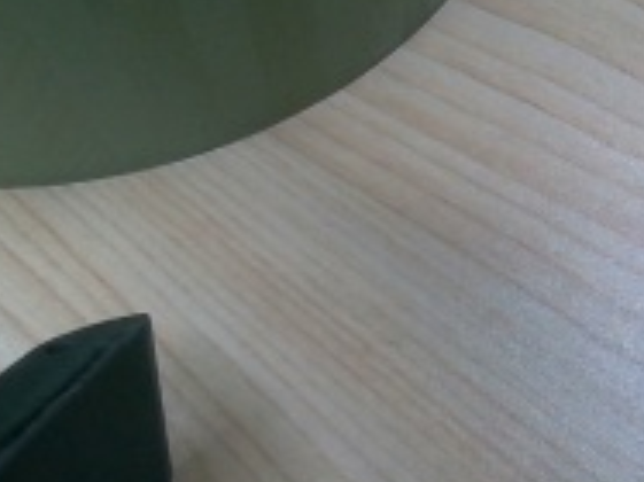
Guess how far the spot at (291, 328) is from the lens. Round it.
I'd say 11 centimeters.
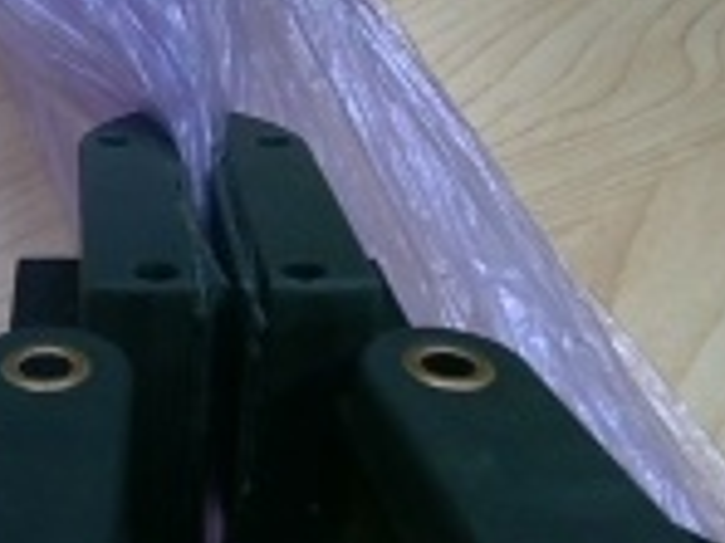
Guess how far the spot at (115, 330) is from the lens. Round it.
I'd say 8 centimeters.
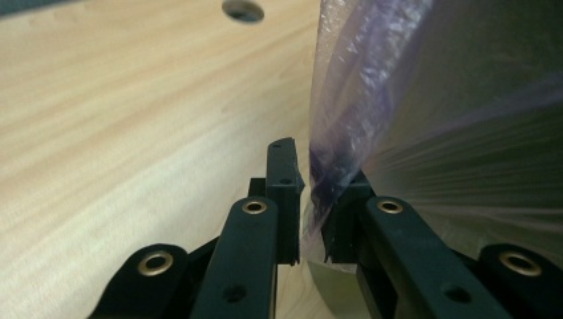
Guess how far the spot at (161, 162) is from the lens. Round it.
I'd say 21 centimeters.
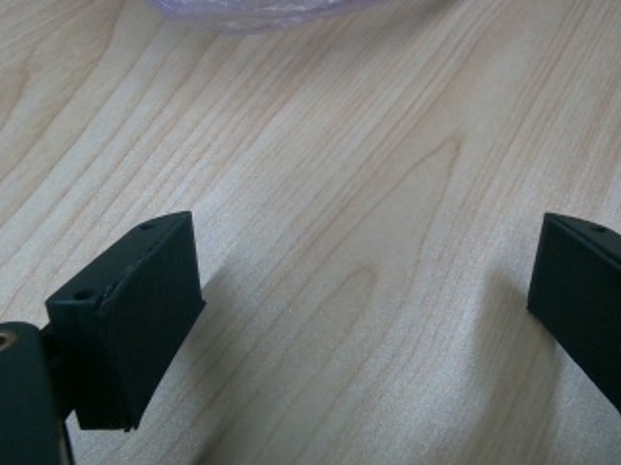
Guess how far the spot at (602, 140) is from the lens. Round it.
I'd say 12 centimeters.
